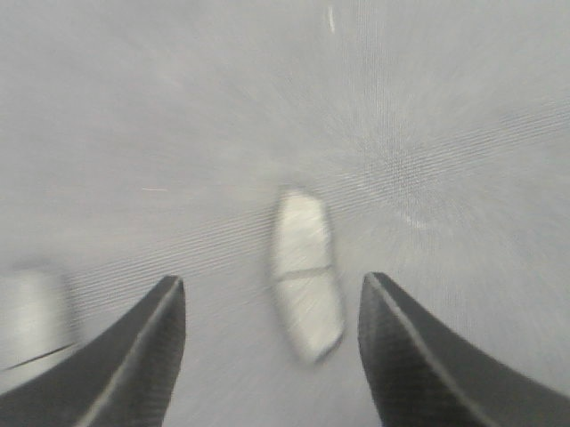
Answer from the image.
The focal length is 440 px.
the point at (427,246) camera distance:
289 millimetres
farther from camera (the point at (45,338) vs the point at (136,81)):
The point at (136,81)
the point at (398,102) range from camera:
314 millimetres
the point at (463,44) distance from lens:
323 millimetres
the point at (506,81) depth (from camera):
314 millimetres
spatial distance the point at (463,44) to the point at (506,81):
40 millimetres
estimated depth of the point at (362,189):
300 millimetres
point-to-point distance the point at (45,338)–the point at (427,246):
247 millimetres
